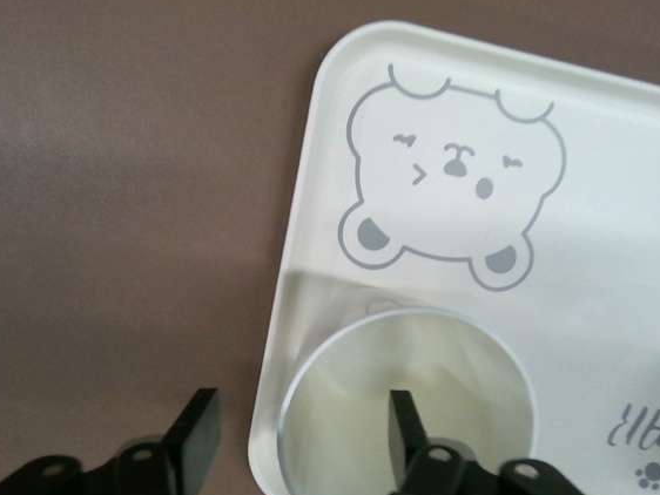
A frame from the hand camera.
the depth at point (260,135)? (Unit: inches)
7.9

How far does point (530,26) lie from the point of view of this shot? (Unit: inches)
8.1

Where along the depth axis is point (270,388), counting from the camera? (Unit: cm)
20.1

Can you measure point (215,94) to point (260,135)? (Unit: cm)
2.5

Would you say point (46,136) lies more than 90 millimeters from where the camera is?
yep

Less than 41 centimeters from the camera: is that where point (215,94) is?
yep

